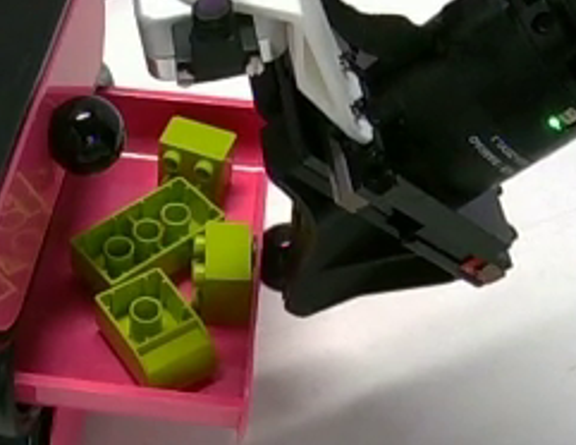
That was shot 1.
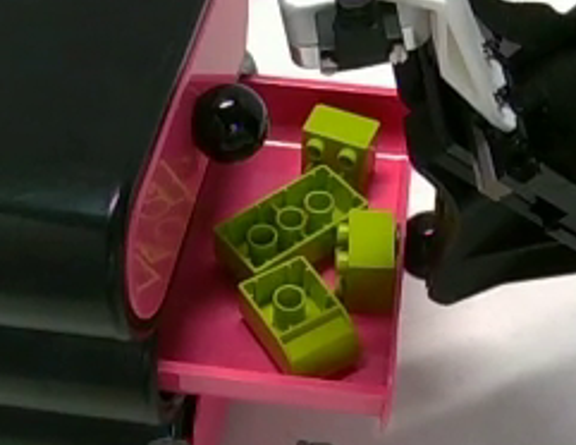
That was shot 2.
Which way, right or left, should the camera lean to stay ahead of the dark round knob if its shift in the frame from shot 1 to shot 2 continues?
Right.
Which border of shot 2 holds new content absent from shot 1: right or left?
Left.
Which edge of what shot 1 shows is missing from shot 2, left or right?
Right.
